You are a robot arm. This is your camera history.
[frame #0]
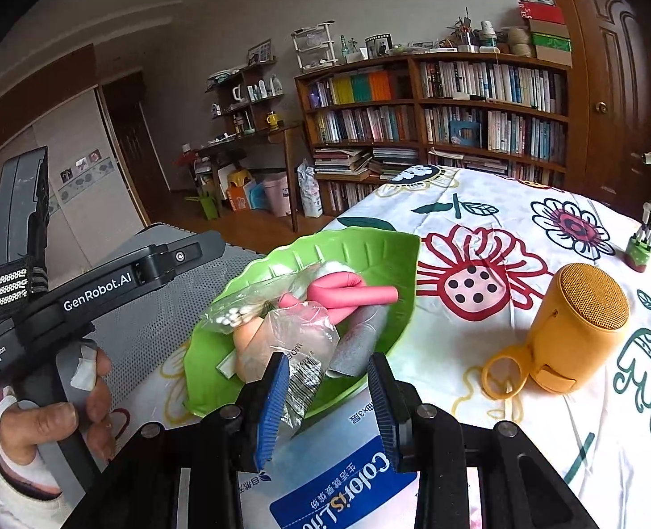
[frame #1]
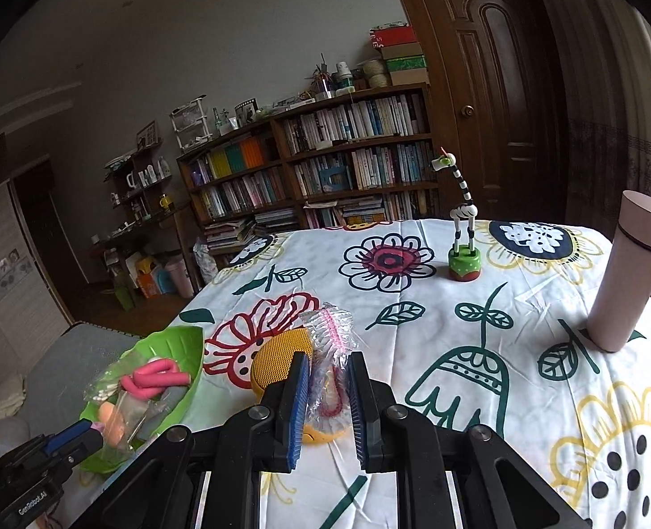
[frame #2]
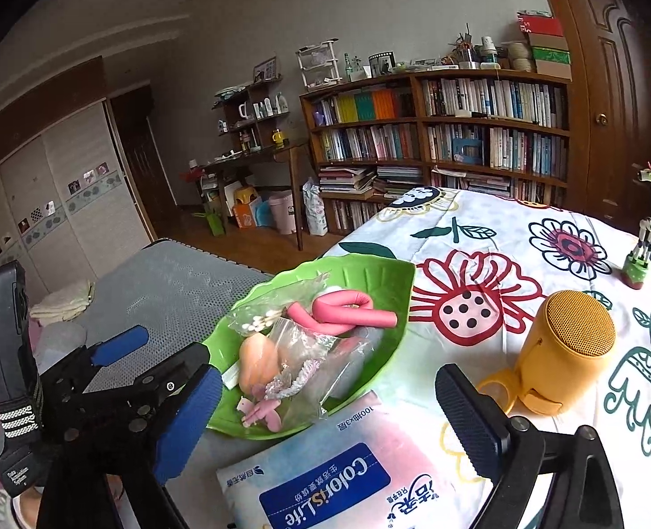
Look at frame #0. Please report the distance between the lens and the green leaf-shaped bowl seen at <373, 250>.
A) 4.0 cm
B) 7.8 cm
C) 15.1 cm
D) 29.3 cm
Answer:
D) 29.3 cm
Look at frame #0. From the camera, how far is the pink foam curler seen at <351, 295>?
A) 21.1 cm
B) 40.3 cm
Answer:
A) 21.1 cm
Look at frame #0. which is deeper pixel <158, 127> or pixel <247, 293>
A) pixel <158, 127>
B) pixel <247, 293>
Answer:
A) pixel <158, 127>
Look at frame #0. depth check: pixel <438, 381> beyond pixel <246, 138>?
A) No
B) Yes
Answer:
A) No
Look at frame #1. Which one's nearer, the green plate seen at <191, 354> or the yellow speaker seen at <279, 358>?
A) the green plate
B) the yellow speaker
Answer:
B) the yellow speaker
